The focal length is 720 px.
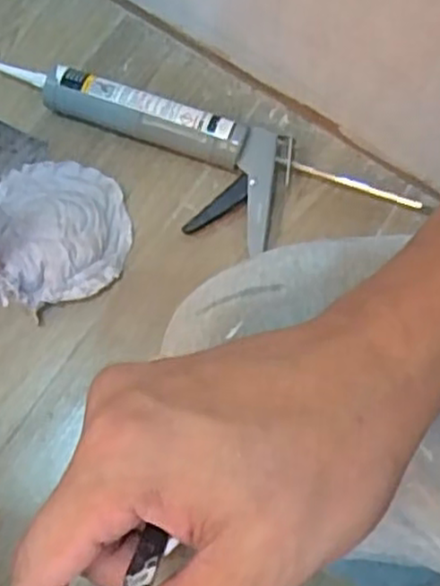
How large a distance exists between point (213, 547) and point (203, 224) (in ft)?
1.98

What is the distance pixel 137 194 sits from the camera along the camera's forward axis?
817 mm

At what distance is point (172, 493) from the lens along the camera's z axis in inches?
8.07

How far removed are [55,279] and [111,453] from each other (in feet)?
1.86

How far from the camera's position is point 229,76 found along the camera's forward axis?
85.1 cm

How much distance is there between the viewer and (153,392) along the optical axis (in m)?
0.22

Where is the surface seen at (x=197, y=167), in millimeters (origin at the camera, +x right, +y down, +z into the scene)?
(-26, -148, 828)

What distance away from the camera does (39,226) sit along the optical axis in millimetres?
759

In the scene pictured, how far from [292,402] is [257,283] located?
0.11 metres

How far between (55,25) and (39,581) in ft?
2.63

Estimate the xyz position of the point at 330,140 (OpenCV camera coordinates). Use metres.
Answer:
(0.131, -0.182, 0.835)

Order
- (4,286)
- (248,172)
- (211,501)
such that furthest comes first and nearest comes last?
(248,172), (4,286), (211,501)

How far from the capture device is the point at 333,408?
0.21 meters

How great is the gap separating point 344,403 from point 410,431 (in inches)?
0.99

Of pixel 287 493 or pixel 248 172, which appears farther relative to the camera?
pixel 248 172

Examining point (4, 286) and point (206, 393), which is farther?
point (4, 286)

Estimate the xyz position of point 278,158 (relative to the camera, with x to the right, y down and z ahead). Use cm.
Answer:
(6.6, -15.5, 80.5)

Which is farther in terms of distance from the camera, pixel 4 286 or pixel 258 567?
pixel 4 286

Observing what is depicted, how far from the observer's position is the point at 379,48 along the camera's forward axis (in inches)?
25.26

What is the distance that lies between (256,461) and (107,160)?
66.8 cm

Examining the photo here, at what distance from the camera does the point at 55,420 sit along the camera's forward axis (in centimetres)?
77.4

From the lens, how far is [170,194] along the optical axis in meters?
0.82

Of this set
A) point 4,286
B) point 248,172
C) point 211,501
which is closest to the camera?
point 211,501
